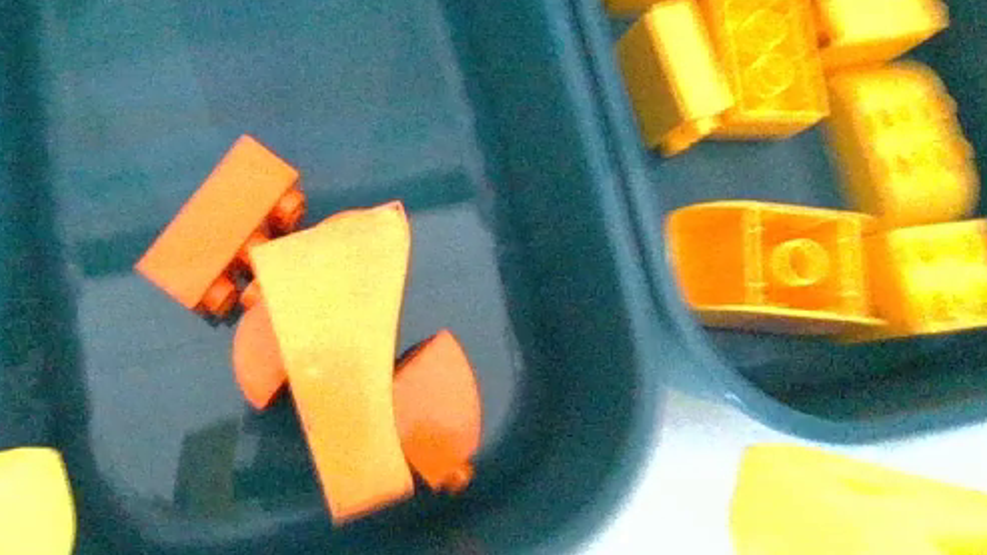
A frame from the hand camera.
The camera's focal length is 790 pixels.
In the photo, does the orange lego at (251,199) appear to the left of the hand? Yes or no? yes
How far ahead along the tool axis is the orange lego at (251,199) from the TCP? 5.0 in
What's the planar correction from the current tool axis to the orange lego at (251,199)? left 1.6 in, down 1.0 in
